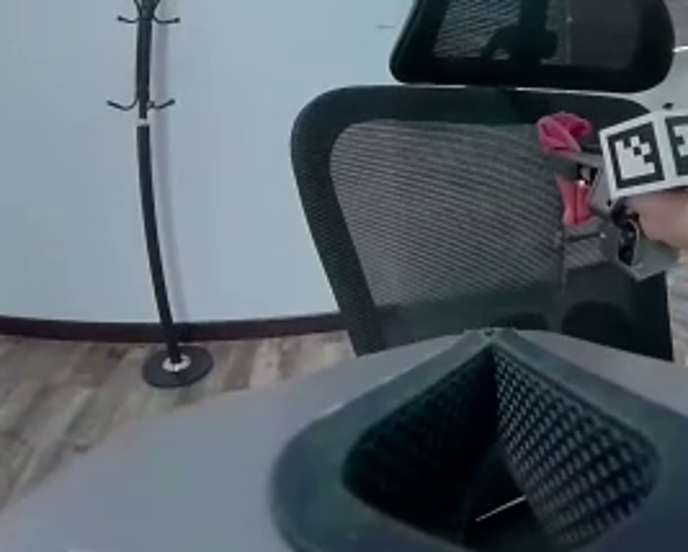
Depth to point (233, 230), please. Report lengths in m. About 1.736 m.
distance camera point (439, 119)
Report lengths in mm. About 414 mm.
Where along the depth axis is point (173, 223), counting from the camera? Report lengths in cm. About 171.5 cm.
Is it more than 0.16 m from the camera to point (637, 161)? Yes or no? Yes.
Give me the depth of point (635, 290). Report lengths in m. About 0.486 m.
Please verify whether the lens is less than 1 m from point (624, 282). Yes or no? Yes.
